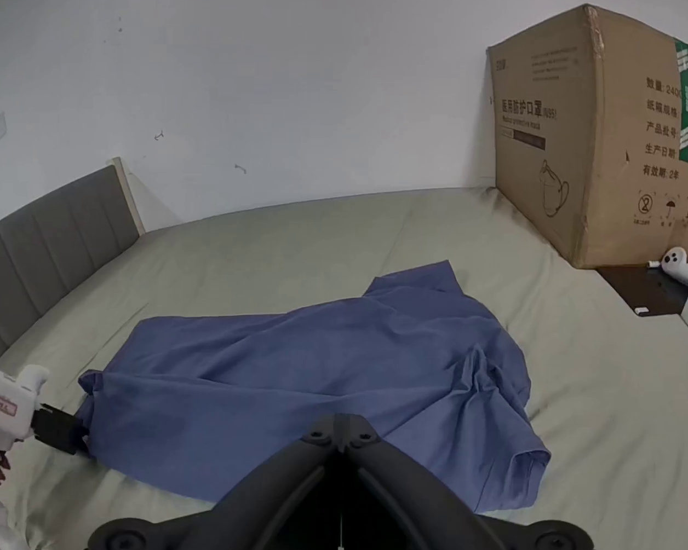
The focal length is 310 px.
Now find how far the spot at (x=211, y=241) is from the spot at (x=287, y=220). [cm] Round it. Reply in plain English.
I'd say 25 cm.
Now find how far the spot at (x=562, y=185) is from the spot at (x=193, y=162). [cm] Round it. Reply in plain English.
I'd say 124 cm.
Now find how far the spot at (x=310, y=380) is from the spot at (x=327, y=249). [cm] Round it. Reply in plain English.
I'd say 39 cm.
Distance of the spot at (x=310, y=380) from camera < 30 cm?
No
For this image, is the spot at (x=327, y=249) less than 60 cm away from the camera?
No
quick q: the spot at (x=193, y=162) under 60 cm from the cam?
No
